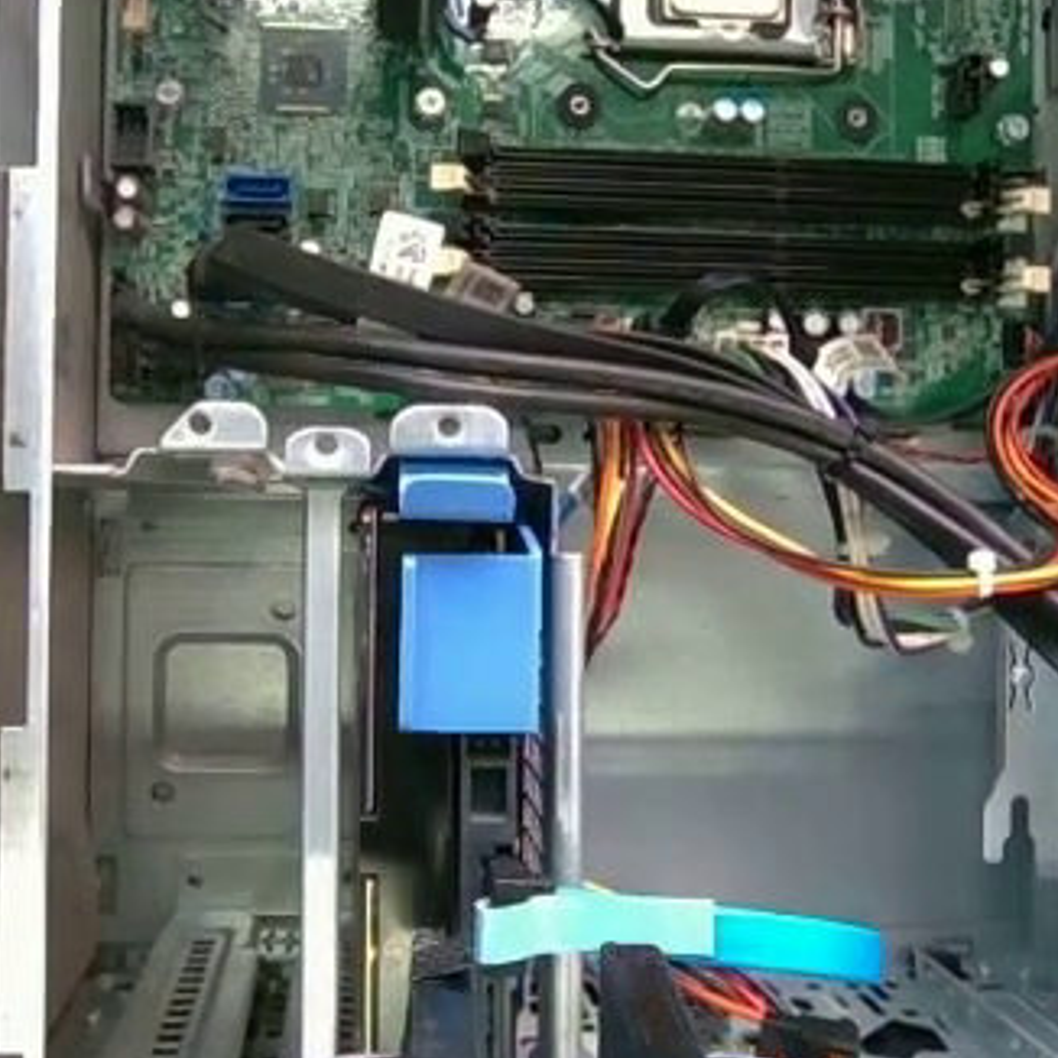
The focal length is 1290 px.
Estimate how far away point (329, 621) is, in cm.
19.0
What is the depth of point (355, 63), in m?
0.33
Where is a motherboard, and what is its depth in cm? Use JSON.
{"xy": [563, 4], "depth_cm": 33.4}
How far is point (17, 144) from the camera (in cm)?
17.3
